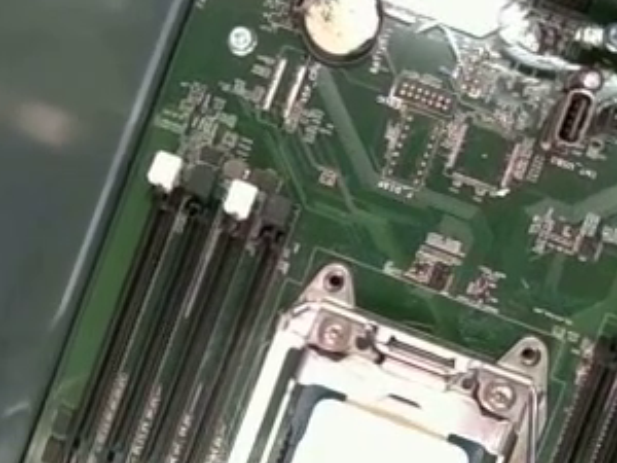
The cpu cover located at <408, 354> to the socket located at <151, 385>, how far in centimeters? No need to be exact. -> 7 cm
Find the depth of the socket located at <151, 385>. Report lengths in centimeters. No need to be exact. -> 22 cm
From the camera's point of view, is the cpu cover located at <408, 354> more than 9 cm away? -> Yes
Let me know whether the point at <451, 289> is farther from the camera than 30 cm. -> No
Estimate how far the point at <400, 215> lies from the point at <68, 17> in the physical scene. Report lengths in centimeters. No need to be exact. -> 10 cm
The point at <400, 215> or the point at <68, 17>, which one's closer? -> The point at <68, 17>
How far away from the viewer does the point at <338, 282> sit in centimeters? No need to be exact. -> 22 cm
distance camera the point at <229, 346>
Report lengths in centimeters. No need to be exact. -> 22 cm
